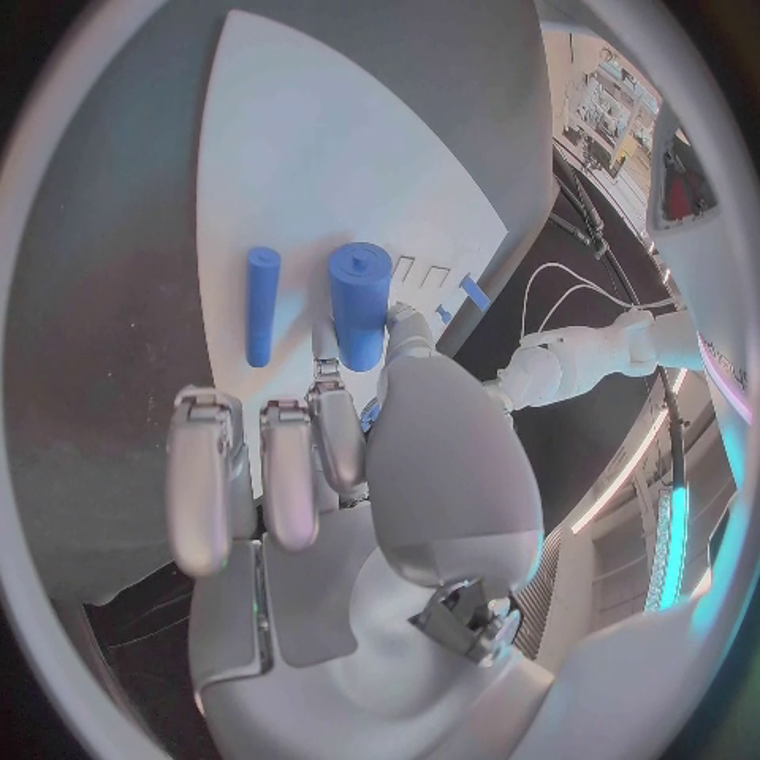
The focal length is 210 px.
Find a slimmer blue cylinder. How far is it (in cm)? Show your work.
Position in the image: (262, 303)
Edges: (259, 366), (264, 248)
Apparent span = √((264 − 259)² + (366 − 248)²) = 118 px
Real span ≈ 4.9 cm
Distance from the camera = focal length × real span / apparent span = 210 × 4.9 / 118 = 8.7 cm
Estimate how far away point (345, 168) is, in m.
0.080
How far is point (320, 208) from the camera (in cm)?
8.6
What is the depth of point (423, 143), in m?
0.092
